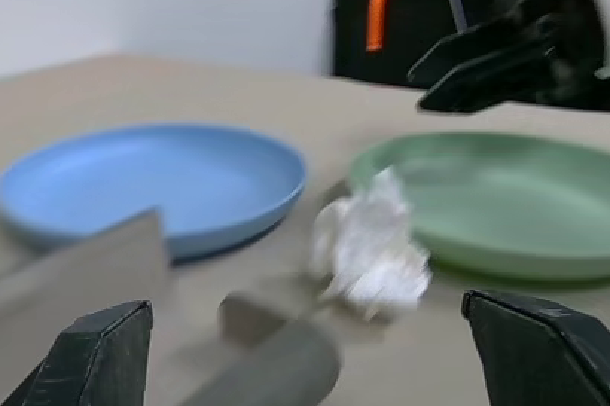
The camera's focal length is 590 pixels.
I need the width of the white tissue at (363, 247). Tell me briefly.
Width-wise, the white tissue at (363, 247) comes in at 4.6 cm.
If you measured straight from the mint green plate at (509, 204) to the white tissue at (363, 247) with a ruler, what would you get? Use a full sentence.
The real-world distance between the mint green plate at (509, 204) and the white tissue at (363, 247) is approximately 14.9 cm.
